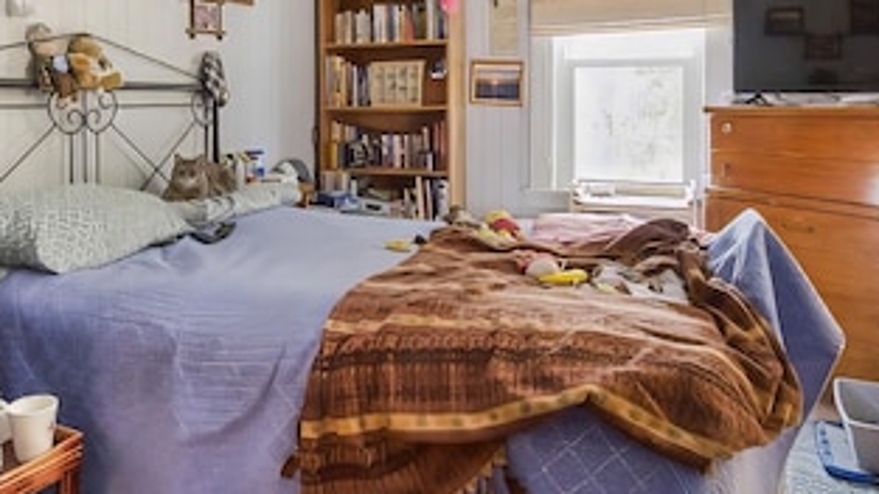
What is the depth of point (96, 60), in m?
2.656
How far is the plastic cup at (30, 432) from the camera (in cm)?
156.4
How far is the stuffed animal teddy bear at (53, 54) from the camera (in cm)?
259.0
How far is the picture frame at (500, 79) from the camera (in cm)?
419.5
